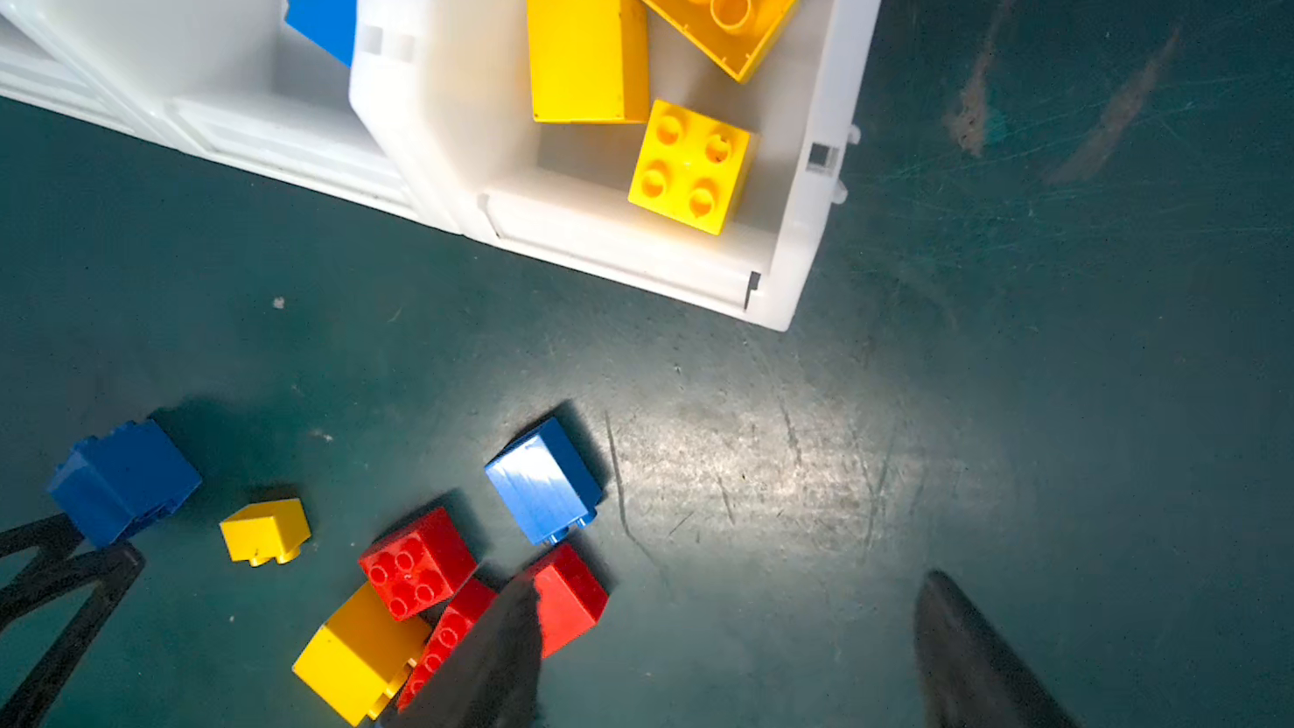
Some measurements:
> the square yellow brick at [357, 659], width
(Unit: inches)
Something like 1.7 inches.
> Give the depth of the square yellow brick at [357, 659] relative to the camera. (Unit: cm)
It's roughly 25.8 centimeters from the lens.
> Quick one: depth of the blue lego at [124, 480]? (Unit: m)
Somewhere near 0.267 meters.
